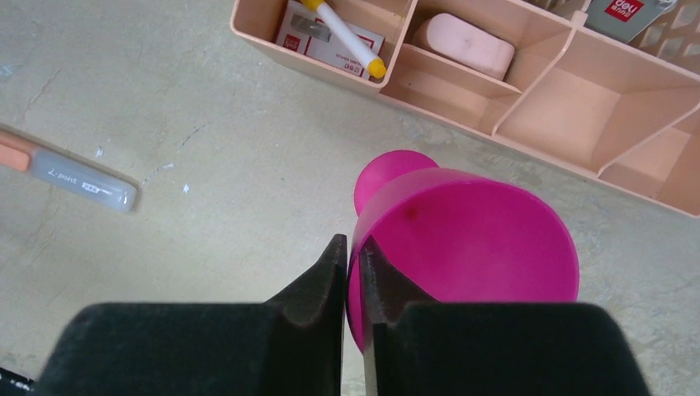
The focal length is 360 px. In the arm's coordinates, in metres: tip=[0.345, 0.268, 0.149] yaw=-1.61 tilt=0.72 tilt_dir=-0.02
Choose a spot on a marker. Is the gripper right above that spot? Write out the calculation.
Marker: at (372, 63)
Going straight down, the gripper lands at: (356, 193)
Gap right in the picture ≈ 0.009 m
Gap up in the picture ≈ 0.080 m
Picture right, in the arm's axes = (cos(yaw), sin(yaw)) = (cos(-1.61), sin(-1.61)) = (-0.039, -0.999)
Picture up, in the arm's axes = (-sin(yaw), cos(yaw)) = (0.999, -0.039)
Move = gap right × picture right + gap up × picture up = 0.009 × (-0.039, -0.999) + 0.080 × (0.999, -0.039) = (0.080, -0.012) m
Goal = tip + move = (0.345, 0.268) + (0.080, -0.012) = (0.425, 0.256) m
Distance to move = √(0.080² + (-0.012)²) = 0.081 m
Lined up (within 0.02 m)? 0.081 ≥ 0.02, so no
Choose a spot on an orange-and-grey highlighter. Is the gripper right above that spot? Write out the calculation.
Orange-and-grey highlighter: at (25, 156)
Going straight down, the gripper lands at: (356, 193)
Gap right in the picture ≈ -0.244 m
Gap up in the picture ≈ 0.028 m
Picture right, in the arm's axes = (cos(yaw), sin(yaw)) = (cos(-1.61), sin(-1.61)) = (-0.039, -0.999)
Picture up, in the arm's axes = (-sin(yaw), cos(yaw)) = (0.999, -0.039)
Move = gap right × picture right + gap up × picture up = -0.244 × (-0.039, -0.999) + 0.028 × (0.999, -0.039) = (0.037, 0.243) m
Goal = tip + move = (0.345, 0.268) + (0.037, 0.243) = (0.382, 0.511) m
Distance to move = √(0.037² + 0.243²) = 0.246 m
Lined up (within 0.02 m)? 0.246 ≥ 0.02, so no
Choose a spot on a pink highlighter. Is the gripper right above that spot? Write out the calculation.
Pink highlighter: at (453, 39)
Going straight down, the gripper lands at: (356, 193)
Gap right in the picture ≈ 0.058 m
Gap up in the picture ≈ 0.100 m
Picture right, in the arm's axes = (cos(yaw), sin(yaw)) = (cos(-1.61), sin(-1.61)) = (-0.039, -0.999)
Picture up, in the arm's axes = (-sin(yaw), cos(yaw)) = (0.999, -0.039)
Move = gap right × picture right + gap up × picture up = 0.058 × (-0.039, -0.999) + 0.100 × (0.999, -0.039) = (0.098, -0.062) m
Goal = tip + move = (0.345, 0.268) + (0.098, -0.062) = (0.443, 0.206) m
Distance to move = √(0.098² + (-0.062)²) = 0.116 m
Lined up (within 0.02 m)? 0.116 ≥ 0.02, so no
